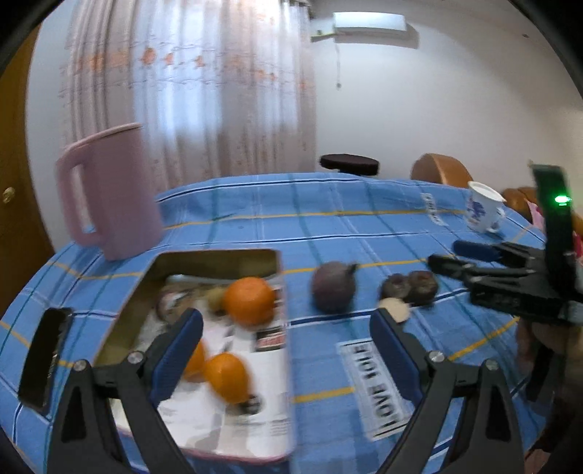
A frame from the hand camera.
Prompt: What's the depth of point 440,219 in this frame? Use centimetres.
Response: 41.1 cm.

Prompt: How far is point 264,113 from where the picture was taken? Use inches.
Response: 59.2 in.

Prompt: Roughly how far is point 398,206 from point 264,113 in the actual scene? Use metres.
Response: 1.502 m.

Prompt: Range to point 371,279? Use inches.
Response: 10.2 in.

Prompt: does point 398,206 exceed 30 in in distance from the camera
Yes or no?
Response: No.

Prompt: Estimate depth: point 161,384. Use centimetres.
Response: 6.1 cm.

